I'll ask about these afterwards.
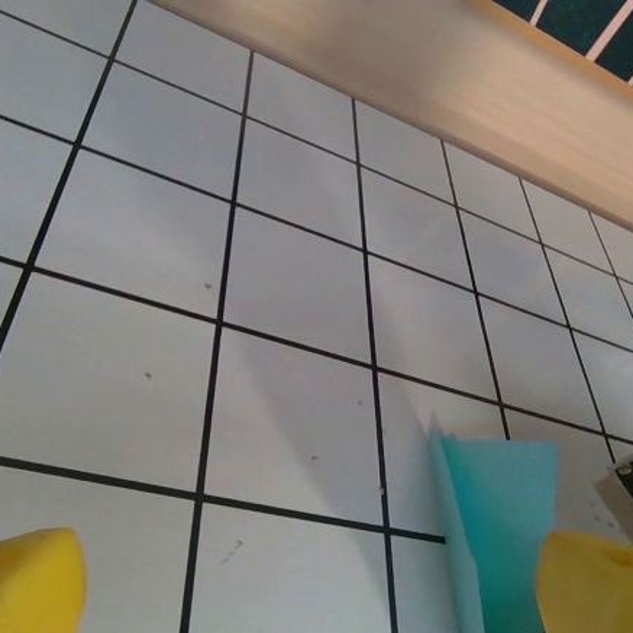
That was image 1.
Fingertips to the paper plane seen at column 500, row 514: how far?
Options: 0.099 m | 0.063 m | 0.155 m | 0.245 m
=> 0.245 m
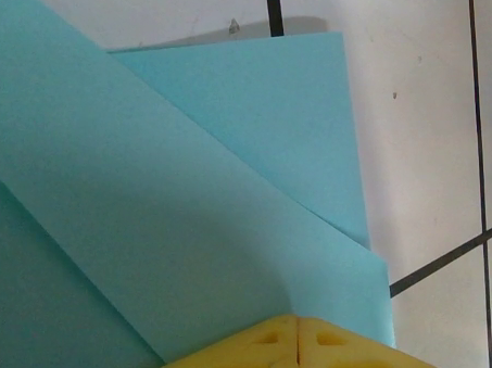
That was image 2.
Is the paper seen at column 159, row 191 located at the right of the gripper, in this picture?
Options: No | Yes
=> No
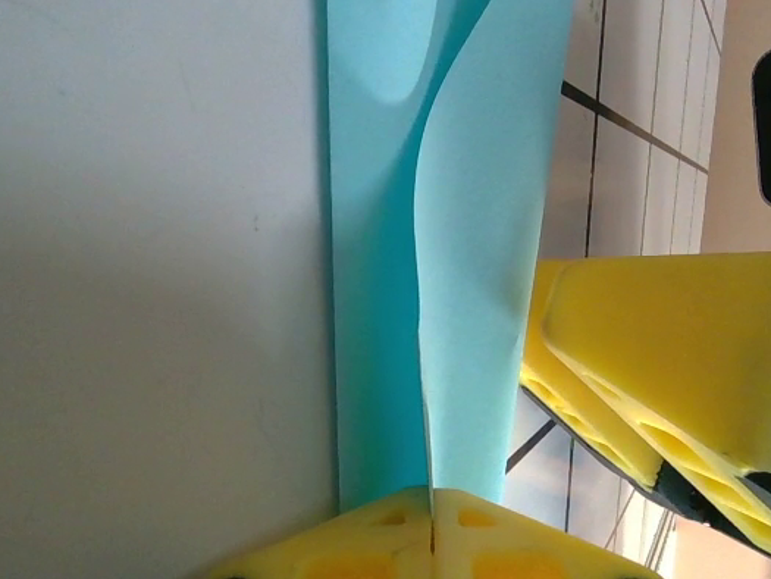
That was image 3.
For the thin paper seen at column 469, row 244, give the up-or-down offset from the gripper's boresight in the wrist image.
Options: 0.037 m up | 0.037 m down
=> 0.037 m up
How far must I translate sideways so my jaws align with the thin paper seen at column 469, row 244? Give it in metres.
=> 0.007 m right
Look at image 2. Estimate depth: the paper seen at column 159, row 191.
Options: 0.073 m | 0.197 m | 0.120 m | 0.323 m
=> 0.073 m
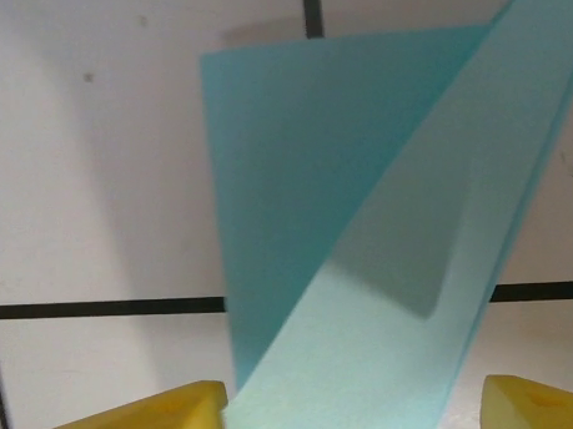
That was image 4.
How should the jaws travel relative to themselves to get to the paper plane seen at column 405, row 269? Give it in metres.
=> 0.012 m right; 0.016 m up; 0.023 m forward
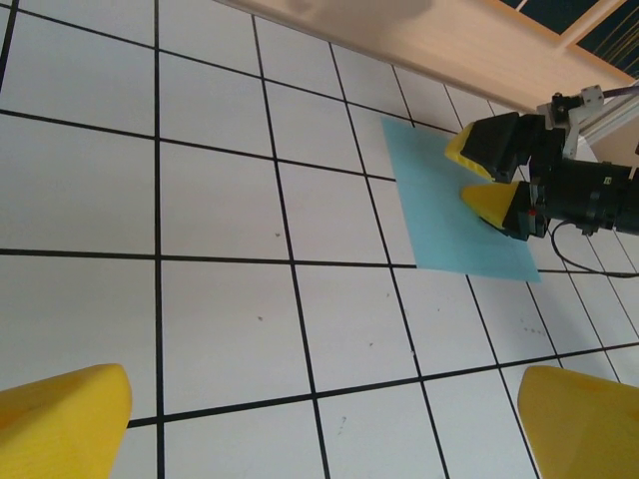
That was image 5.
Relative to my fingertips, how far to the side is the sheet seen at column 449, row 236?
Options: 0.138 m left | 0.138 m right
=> 0.138 m right
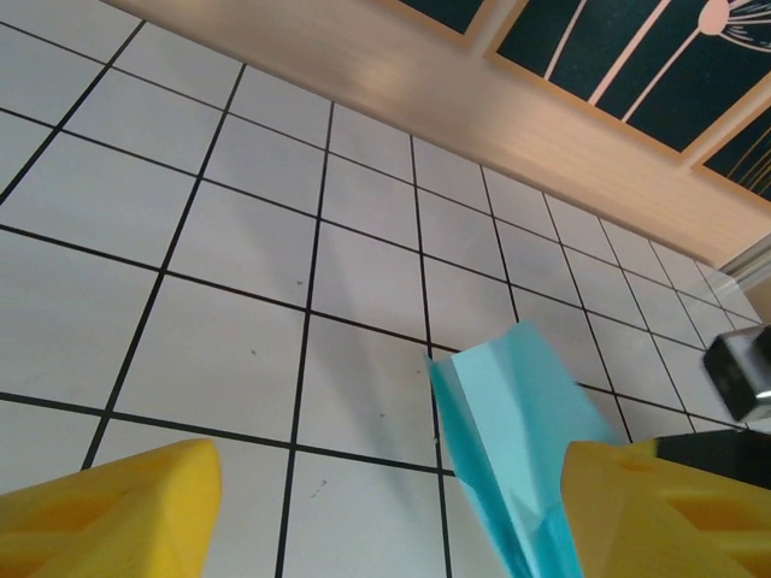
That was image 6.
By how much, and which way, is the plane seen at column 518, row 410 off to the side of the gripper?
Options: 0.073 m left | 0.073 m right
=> 0.073 m right
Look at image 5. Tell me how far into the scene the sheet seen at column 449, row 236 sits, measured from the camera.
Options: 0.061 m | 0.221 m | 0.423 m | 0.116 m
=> 0.423 m
